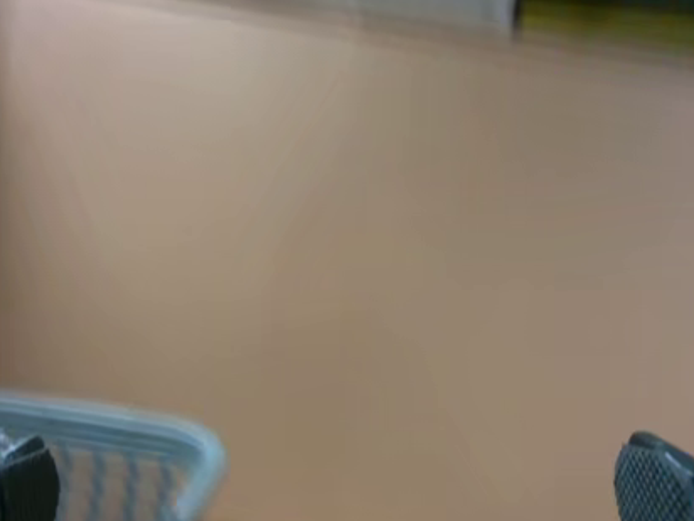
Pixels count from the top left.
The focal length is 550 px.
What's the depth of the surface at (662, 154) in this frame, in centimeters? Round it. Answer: 73 centimeters
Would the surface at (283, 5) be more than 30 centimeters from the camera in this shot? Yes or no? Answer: Yes
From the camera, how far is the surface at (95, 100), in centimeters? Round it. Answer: 75 centimeters
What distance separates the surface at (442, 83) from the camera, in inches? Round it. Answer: 29 inches
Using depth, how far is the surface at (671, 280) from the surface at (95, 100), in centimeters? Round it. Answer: 82 centimeters
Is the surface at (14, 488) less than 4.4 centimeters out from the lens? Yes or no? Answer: No
